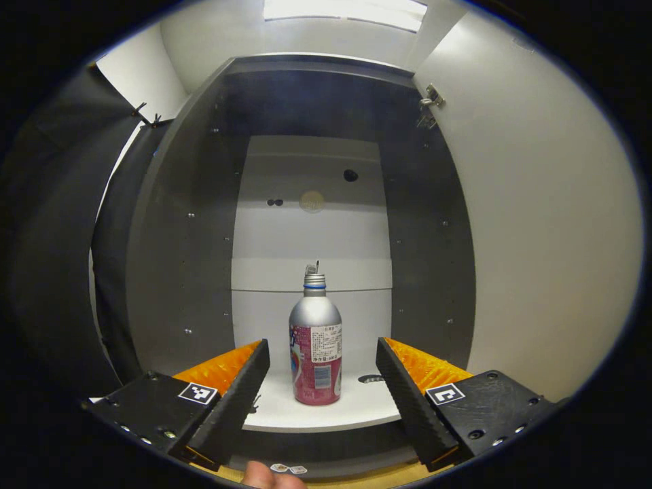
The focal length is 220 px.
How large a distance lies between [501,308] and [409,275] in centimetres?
21.8

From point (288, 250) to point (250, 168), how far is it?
0.244 m

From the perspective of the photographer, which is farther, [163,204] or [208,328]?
[208,328]

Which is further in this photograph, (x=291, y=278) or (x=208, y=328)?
(x=291, y=278)

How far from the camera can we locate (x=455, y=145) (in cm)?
22.1

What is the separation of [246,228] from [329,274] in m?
0.206

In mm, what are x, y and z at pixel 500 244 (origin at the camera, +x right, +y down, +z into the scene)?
(177, 0, 168)

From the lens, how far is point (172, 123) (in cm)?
16.3

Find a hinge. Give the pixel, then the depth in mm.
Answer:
(430, 102), 243 mm

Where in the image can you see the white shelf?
(277, 411)

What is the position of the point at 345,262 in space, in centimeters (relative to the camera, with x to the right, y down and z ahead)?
(4.1, 4.3, 45.2)

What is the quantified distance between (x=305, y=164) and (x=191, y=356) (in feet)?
1.606

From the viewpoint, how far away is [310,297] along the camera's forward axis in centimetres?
22.5

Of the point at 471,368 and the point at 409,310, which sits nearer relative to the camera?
the point at 471,368

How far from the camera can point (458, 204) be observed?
236 millimetres

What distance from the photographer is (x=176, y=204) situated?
0.651 feet

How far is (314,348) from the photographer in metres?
0.205

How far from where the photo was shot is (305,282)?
227mm

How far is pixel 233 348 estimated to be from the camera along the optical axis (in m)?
0.369

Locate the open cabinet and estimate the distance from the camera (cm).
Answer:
[182, 238], 21.9 cm

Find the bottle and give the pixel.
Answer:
[316,346]
